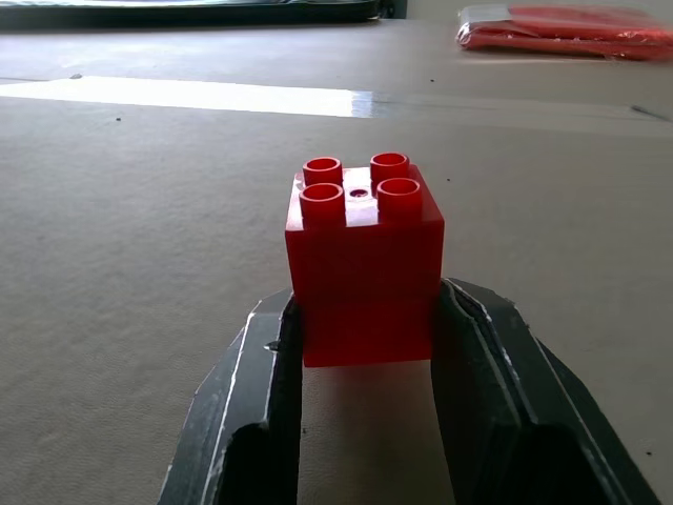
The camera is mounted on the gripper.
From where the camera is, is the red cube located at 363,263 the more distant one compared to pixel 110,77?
Nope.
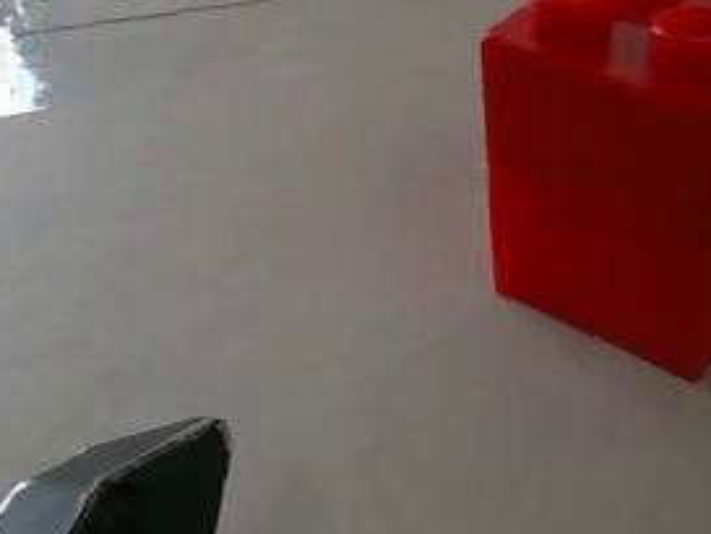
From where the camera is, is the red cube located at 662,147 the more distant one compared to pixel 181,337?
Nope.
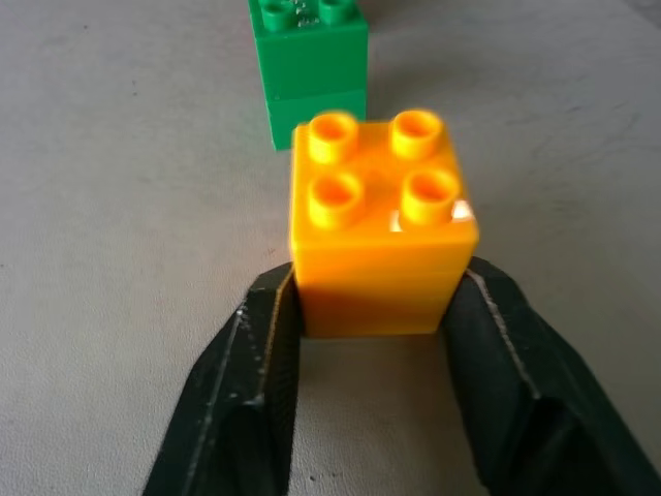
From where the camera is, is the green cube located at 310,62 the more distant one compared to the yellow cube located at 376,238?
Yep.
